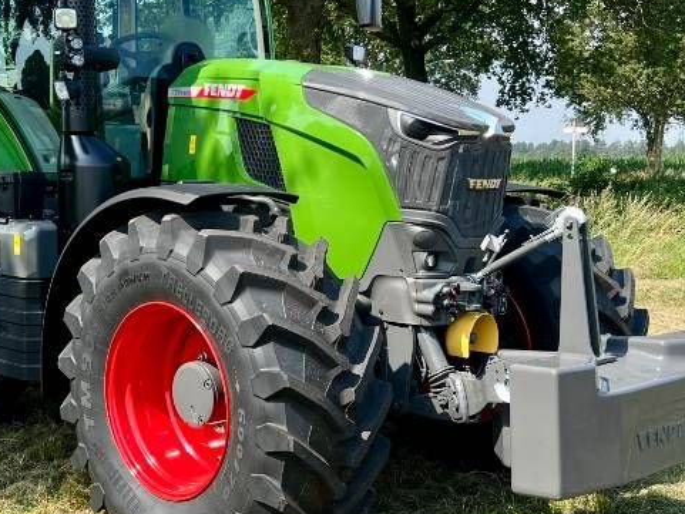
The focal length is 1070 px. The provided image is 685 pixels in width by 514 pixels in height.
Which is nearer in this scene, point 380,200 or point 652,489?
point 380,200

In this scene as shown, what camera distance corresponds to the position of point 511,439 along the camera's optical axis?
333cm

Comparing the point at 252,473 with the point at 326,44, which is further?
the point at 326,44

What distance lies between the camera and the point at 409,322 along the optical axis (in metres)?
3.73

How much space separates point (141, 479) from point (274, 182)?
3.99 ft

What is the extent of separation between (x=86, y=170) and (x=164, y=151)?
0.34 meters

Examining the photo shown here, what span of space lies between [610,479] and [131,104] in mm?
2539

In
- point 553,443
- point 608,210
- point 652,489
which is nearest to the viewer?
point 553,443

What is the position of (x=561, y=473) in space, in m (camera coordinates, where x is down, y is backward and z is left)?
(0.63, -3.20, -0.64)

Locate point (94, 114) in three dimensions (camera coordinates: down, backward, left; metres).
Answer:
(-0.62, -4.56, 1.07)

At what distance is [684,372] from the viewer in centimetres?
372

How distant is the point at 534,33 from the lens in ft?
64.6

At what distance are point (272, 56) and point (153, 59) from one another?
681 mm

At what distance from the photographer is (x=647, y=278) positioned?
1217cm

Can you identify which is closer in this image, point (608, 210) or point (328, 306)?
point (328, 306)

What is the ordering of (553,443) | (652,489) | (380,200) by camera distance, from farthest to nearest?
(652,489), (380,200), (553,443)

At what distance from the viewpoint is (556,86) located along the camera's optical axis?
2051 cm

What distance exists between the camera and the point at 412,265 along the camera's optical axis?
12.4 feet

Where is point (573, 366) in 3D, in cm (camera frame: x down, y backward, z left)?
(33, -327, -68)

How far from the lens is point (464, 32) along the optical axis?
19.8 metres

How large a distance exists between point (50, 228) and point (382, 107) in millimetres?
1526

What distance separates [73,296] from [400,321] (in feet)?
4.69

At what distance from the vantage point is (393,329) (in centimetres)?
376
